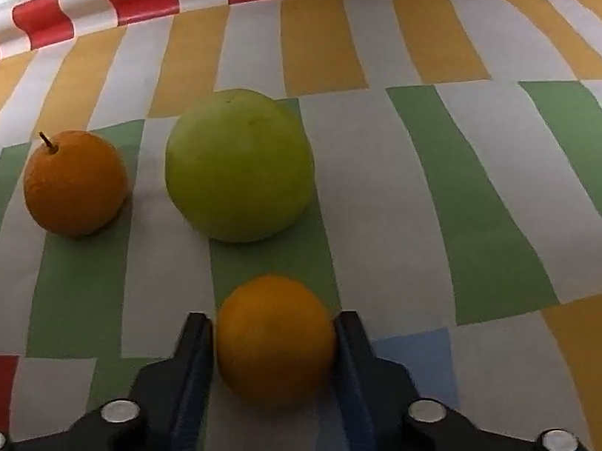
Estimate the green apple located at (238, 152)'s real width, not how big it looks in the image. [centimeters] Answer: Approximately 4.7 cm
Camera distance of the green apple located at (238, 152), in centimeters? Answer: Approximately 13.0 cm
